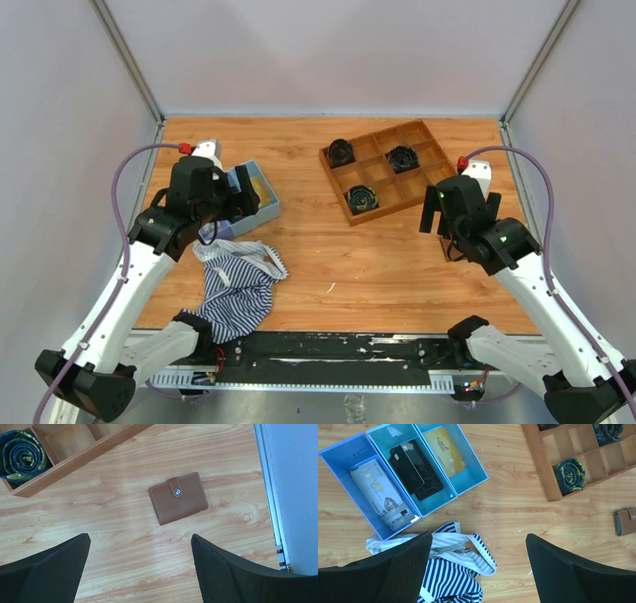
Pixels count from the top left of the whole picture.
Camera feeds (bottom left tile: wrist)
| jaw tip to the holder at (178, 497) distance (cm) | 21.4 |
